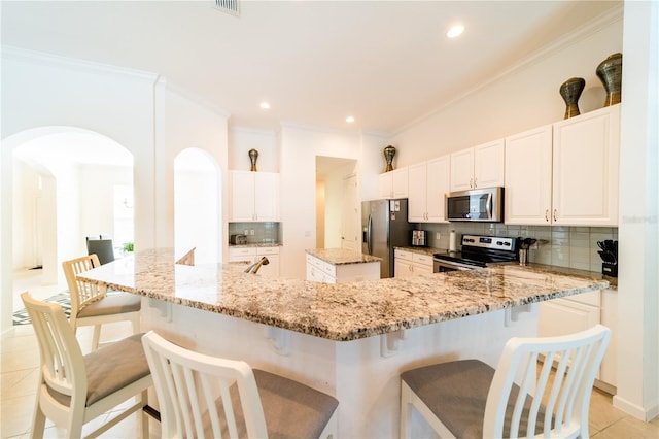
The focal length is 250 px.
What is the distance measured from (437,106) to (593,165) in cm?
224

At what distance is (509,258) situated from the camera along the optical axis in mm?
2611

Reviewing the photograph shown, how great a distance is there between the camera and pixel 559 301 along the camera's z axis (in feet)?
6.63

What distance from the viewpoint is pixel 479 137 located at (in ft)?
10.5

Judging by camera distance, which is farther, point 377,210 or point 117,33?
point 377,210

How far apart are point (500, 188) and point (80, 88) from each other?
465 cm

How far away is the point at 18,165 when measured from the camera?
5.70 metres

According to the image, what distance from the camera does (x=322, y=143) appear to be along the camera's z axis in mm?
4617

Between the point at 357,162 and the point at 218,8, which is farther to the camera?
the point at 357,162

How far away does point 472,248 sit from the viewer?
308 cm

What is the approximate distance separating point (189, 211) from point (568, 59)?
7147 millimetres

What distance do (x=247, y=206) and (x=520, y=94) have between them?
410 cm

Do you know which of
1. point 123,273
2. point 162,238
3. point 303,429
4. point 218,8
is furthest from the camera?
point 162,238

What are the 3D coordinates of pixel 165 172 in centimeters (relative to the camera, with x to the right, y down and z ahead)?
(-200, -57, 299)

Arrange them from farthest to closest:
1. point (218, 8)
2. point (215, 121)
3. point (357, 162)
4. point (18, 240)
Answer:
point (18, 240) → point (357, 162) → point (215, 121) → point (218, 8)

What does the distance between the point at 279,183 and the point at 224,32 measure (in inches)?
97.9

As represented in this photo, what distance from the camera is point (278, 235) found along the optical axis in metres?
4.75

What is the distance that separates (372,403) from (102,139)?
5.73 metres

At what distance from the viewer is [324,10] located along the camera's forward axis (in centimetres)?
197

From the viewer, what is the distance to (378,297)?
38.1 inches

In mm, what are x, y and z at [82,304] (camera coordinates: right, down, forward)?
(-1871, 644, 1859)

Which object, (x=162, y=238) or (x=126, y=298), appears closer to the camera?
(x=126, y=298)

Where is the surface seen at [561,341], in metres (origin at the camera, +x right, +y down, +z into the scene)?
(0.64, 0.34, 0.68)
